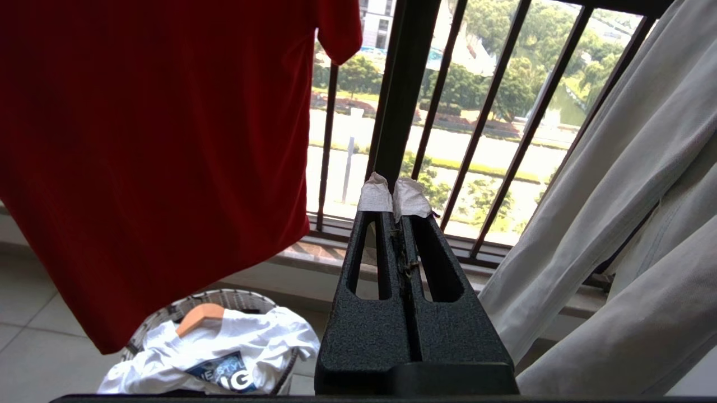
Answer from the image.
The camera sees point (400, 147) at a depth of 0.977 m.
